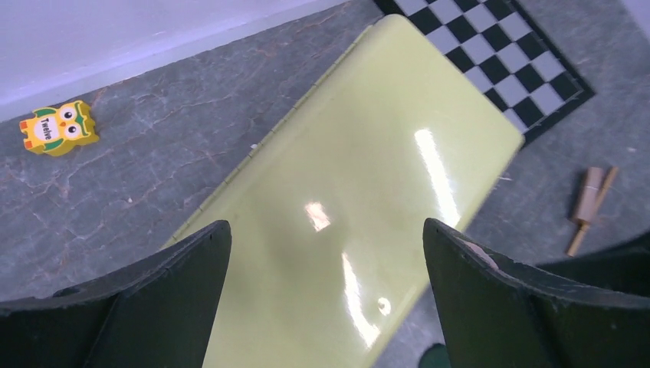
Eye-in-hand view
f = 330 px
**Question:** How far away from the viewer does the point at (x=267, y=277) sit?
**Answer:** 20.1 cm

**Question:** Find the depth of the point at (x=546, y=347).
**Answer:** 6.6 cm

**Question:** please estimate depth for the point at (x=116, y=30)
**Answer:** 38.8 cm

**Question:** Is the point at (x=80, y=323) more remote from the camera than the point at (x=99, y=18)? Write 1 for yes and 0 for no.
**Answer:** 0

